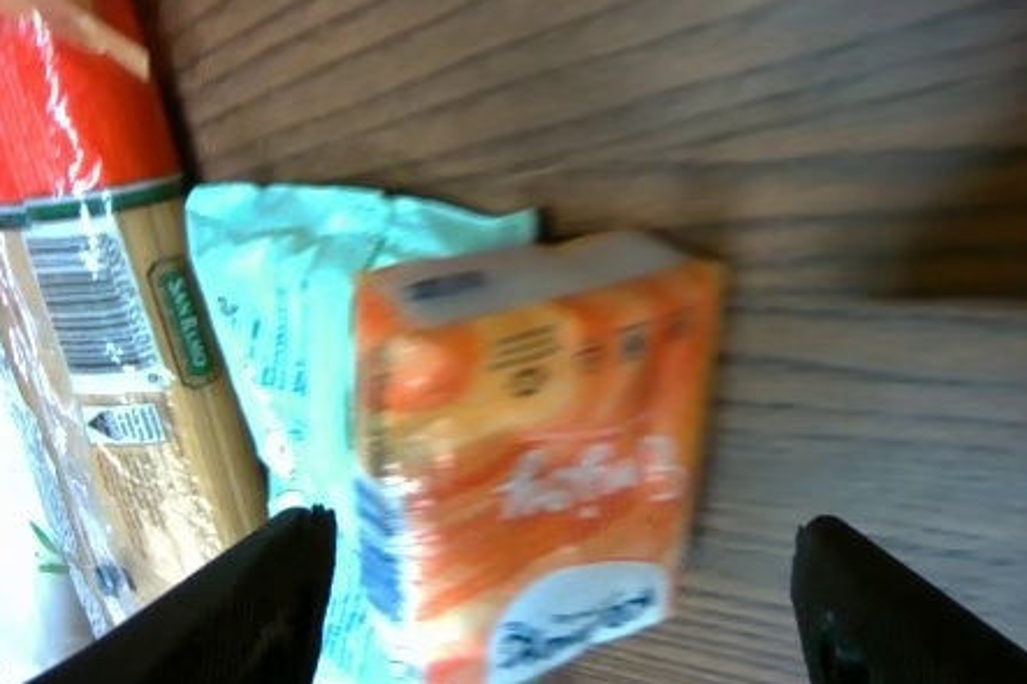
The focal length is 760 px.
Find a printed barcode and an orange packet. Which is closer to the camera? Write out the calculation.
Printed barcode: at (84, 274), depth: about 17.6 cm
Orange packet: at (536, 346), depth: about 10.3 cm
Comparison: 10.3 < 17.6
Closer to the camera: orange packet
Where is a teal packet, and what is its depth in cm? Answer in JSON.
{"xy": [283, 239], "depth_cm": 14.9}
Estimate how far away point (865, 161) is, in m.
0.114
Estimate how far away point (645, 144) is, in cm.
13.0
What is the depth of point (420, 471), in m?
0.102
